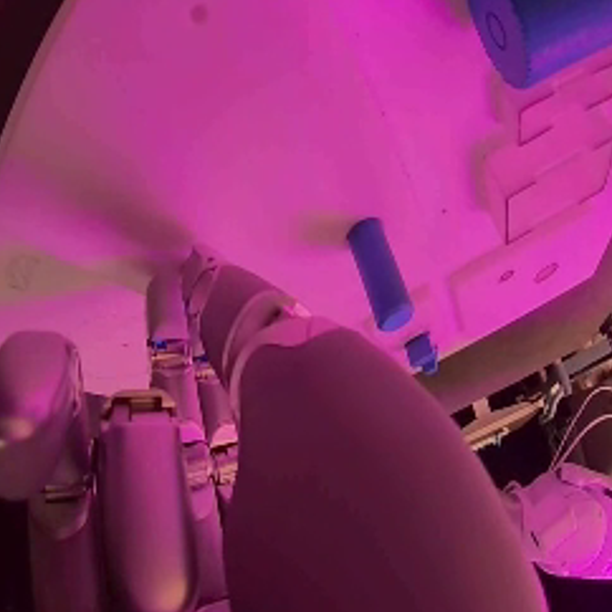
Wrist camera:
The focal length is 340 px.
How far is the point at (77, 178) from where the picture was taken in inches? 3.9 inches
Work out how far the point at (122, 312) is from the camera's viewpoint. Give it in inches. 6.1 inches
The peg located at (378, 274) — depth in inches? 5.4 inches
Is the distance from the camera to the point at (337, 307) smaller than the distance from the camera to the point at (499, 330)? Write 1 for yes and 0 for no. 1
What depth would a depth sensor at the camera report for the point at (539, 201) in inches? 6.0 inches
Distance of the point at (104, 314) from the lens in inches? 6.0 inches
